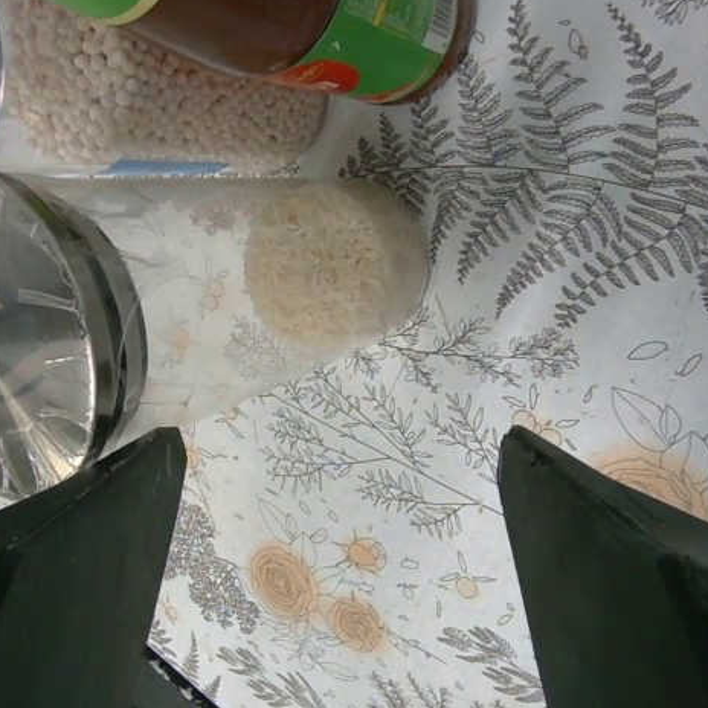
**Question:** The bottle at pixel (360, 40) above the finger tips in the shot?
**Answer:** yes

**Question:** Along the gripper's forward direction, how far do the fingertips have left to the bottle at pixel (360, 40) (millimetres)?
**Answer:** 92 mm

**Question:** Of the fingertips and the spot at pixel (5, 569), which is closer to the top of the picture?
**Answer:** the fingertips

